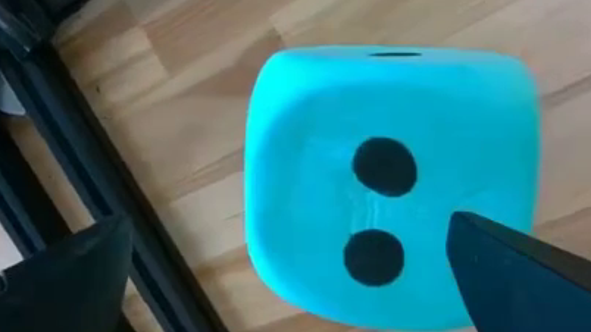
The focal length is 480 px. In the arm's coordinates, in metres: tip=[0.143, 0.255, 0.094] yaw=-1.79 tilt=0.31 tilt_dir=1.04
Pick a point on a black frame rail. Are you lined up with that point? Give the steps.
Black frame rail: pixel (93, 162)
Spot straight below the gripper: (313, 193)
Error right in the picture ≈ -0.120 m
Error up in the picture ≈ -0.019 m, after correcting for the viewing angle (in raw pixels, the point is above the landing spot)
Picture right, in the arm's axes = (cos(yaw), sin(yaw)) = (cos(-1.79), sin(-1.79)) = (-0.217, -0.976)
Picture up, in the arm's axes = (-sin(yaw), cos(yaw)) = (0.976, -0.217)
Move = error right · picture right + error up · picture up = -0.120 · (-0.217, -0.976) + (-0.019) · (0.976, -0.217) = (0.007, 0.121) m
New position = tip + move = (0.143, 0.255) + (0.007, 0.121) = (0.150, 0.376) m
Distance to move = √(0.007² + 0.121²) = 0.121 m
Lined up (within 0.02 m)? 0.121 ≥ 0.02, so no
